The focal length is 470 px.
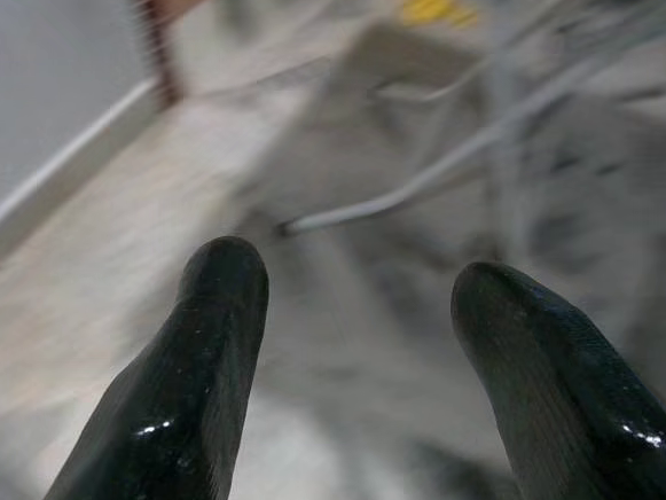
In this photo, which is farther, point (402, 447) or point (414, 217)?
point (414, 217)

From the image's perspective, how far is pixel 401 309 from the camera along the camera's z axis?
85.2cm

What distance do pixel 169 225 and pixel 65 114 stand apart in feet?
0.901

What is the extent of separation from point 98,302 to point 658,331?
3.339 feet

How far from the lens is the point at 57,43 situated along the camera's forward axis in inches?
31.96

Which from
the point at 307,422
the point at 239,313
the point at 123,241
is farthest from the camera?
the point at 123,241

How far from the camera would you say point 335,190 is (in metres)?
0.976

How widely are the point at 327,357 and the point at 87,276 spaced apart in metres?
0.459

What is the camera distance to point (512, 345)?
7.8cm

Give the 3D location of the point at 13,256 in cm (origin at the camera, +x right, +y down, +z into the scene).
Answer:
(-59.2, 1.2, 85.6)

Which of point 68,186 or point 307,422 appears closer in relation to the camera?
point 307,422

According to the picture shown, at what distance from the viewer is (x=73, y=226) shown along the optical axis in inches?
35.25

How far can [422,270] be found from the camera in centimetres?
88.8

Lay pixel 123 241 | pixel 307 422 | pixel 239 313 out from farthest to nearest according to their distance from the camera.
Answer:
1. pixel 123 241
2. pixel 307 422
3. pixel 239 313

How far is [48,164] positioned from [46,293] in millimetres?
241

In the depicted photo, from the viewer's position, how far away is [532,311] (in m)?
0.076

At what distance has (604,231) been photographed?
0.963 m

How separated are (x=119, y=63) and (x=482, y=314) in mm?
1028

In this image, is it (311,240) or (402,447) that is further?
(311,240)

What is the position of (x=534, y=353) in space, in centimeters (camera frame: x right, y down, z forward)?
(3.1, 1.6, 7.0)

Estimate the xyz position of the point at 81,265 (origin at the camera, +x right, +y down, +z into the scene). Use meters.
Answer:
(-0.463, 0.029, 0.854)

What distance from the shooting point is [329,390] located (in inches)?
31.10

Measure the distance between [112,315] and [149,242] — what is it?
0.501 ft
